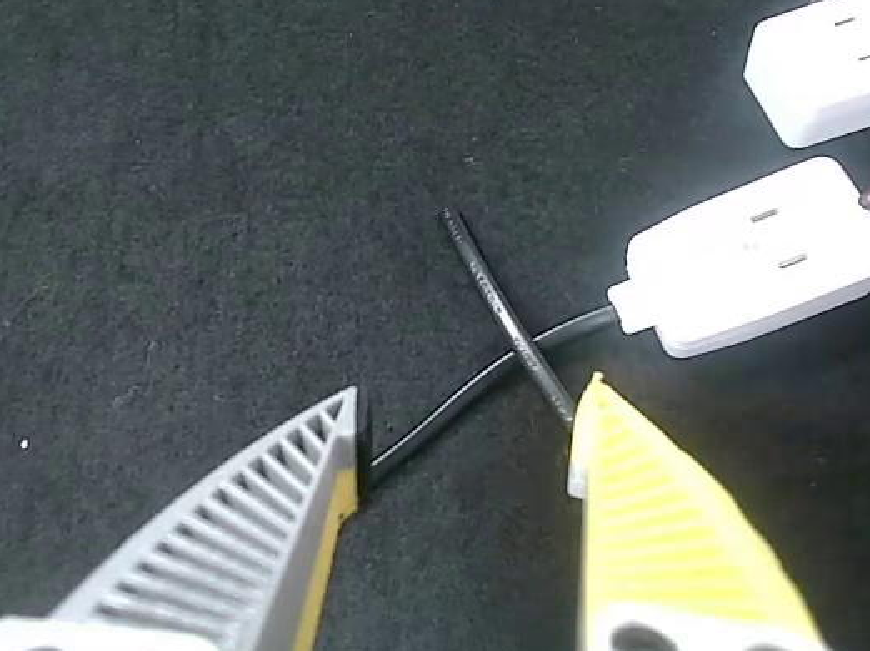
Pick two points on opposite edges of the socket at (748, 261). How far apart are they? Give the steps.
Physical size ≈ 3.1 cm
Endpoints: (721, 196), (776, 330)
Size in the image = sqrt((776 - 721)^2 + (330 - 196)^2) = 145 px
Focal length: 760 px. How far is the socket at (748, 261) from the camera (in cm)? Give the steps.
Depth = focal length * physical size / size in the image = 760 * 3.1 / 145 = 16.2 cm
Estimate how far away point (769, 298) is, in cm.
15.9
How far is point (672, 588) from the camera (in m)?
0.094
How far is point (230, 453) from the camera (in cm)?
18.2
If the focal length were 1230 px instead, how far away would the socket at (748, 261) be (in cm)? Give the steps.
Depth = focal length * physical size / size in the image = 1230 * 3.1 / 145 = 26.3 cm
